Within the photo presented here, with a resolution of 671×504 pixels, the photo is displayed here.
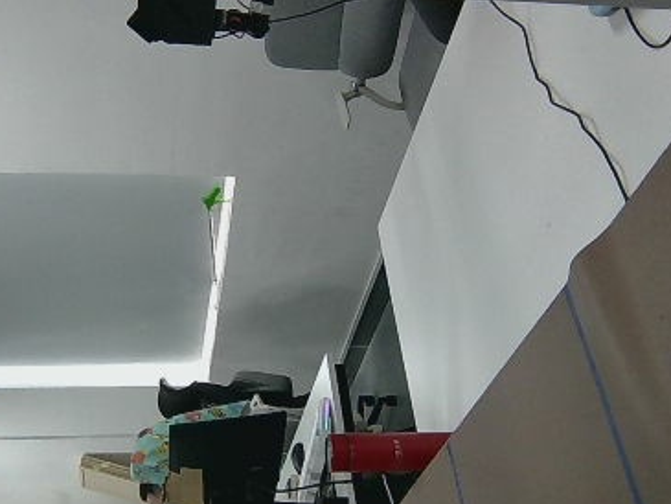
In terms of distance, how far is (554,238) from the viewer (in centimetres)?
116.1

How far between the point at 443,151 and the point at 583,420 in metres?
0.753

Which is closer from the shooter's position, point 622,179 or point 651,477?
point 651,477

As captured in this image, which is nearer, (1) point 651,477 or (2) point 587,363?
(1) point 651,477

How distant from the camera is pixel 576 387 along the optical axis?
2.930ft

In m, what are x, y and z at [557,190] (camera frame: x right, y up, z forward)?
(0.288, 0.079, 1.152)

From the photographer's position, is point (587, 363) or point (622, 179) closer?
point (587, 363)

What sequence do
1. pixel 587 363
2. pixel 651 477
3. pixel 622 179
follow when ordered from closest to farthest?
pixel 651 477 → pixel 587 363 → pixel 622 179

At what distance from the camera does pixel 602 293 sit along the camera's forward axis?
0.848 meters

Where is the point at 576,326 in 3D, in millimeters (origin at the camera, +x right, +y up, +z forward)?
(244, -77, 896)

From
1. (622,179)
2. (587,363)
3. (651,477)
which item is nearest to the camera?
(651,477)

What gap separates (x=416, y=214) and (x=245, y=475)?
1019 millimetres

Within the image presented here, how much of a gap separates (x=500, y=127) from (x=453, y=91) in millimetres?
213

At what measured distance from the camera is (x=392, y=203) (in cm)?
183.2

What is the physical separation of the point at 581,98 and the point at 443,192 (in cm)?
46.2

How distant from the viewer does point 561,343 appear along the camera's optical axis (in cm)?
92.4

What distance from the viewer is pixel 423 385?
1632 millimetres

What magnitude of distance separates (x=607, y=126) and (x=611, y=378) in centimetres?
34.7

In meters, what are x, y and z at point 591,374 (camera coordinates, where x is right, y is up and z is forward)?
(0.251, -0.121, 0.866)

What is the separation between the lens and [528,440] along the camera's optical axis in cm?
98.9

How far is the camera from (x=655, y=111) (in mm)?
956

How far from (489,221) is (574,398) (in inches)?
19.80

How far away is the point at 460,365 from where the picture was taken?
57.38 inches
